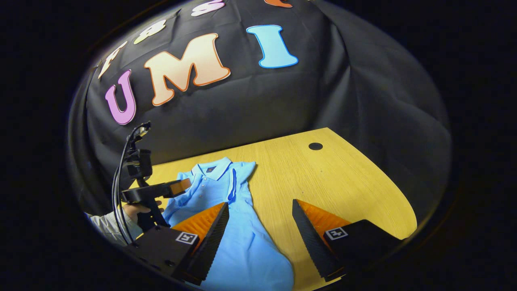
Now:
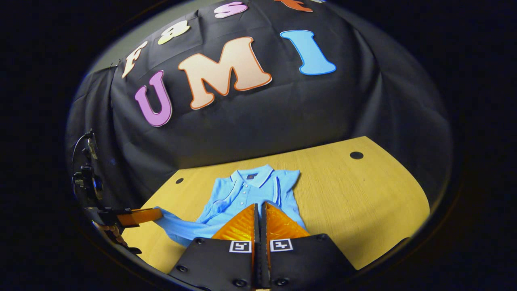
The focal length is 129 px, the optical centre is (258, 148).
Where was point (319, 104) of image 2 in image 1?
[277, 96]
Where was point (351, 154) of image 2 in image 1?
[310, 145]
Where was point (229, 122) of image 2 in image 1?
[188, 117]
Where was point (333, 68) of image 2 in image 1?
[295, 60]
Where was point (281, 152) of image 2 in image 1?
[240, 145]
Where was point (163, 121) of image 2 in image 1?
[128, 118]
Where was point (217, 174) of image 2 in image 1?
[180, 169]
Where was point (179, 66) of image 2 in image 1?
[145, 64]
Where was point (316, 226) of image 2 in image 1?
[270, 218]
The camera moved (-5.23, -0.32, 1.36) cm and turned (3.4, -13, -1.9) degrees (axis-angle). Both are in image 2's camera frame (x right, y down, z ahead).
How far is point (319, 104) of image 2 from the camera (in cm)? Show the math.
Same point in image 1: (277, 96)
Lens distortion: too large to triangulate
Estimated depth ≈ 45.3 cm
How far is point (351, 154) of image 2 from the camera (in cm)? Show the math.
Same point in image 1: (310, 145)
Lens distortion: too large to triangulate
Estimated depth ≈ 40.5 cm
